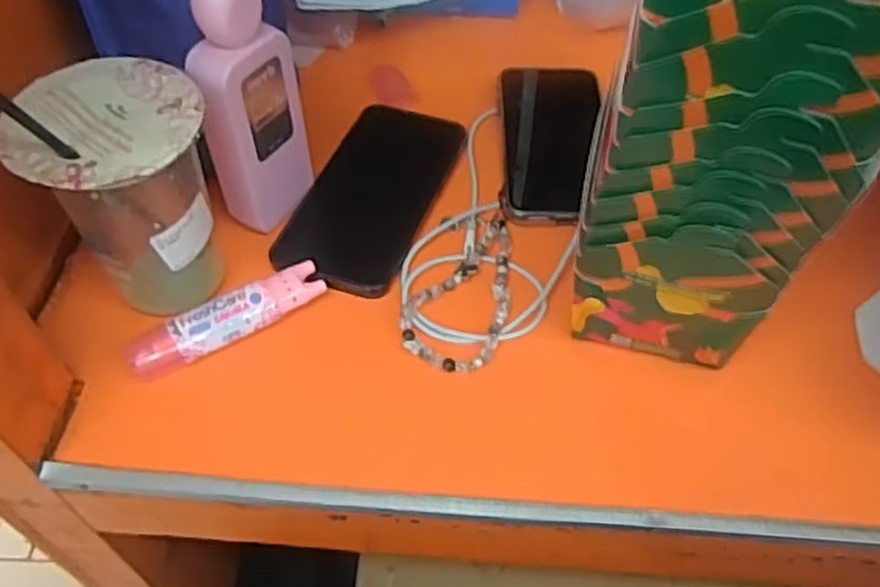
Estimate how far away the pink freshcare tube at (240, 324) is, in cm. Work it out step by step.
Endpoints: (131, 367), (318, 278)
Actual size ≈ 11.6 cm
Apparent size = √((318 − 131)² + (367 − 278)²) = 207 px
Focal length ≈ 760 px
Distance = focal length × actual size ÷ apparent size = 760 × 11.6 ÷ 207 = 42.6 cm
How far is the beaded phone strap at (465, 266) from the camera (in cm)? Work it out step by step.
Endpoints: (465, 212), (465, 372)
Actual size ≈ 9.6 cm
Apparent size = 372 − 212 = 160 px
Distance = focal length × actual size ÷ apparent size = 760 × 9.6 ÷ 160 = 45.6 cm
